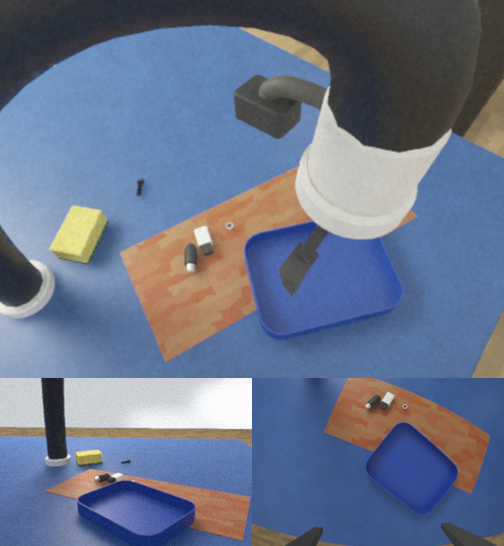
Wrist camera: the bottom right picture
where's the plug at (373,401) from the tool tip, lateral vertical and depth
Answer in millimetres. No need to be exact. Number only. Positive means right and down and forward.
(-5, -192, 281)

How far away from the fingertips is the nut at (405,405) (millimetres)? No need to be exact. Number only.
358

